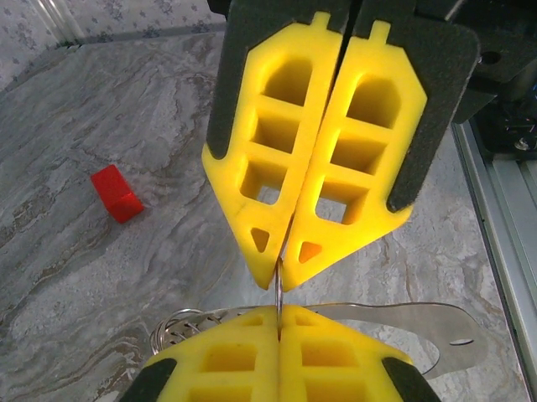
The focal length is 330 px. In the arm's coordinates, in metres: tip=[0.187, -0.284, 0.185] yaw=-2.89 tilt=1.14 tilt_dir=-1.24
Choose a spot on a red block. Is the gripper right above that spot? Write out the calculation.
Red block: at (120, 201)
Spot straight below the gripper: (277, 325)
Gap right in the picture ~ -0.184 m
Gap up in the picture ~ 0.179 m
Picture right, in the arm's axes = (cos(yaw), sin(yaw)) = (cos(-2.89), sin(-2.89)) = (-0.969, -0.249)
Picture up, in the arm's axes = (-sin(yaw), cos(yaw)) = (0.249, -0.969)
Move = gap right * picture right + gap up * picture up = -0.184 * (-0.969, -0.249) + 0.179 * (0.249, -0.969) = (0.223, -0.128) m
New position = tip + move = (0.187, -0.284) + (0.223, -0.128) = (0.410, -0.412) m
Distance to move = sqrt(0.223**2 + (-0.128)**2) = 0.257 m
Lined up (within 0.02 m)? 0.257 >= 0.02, so no
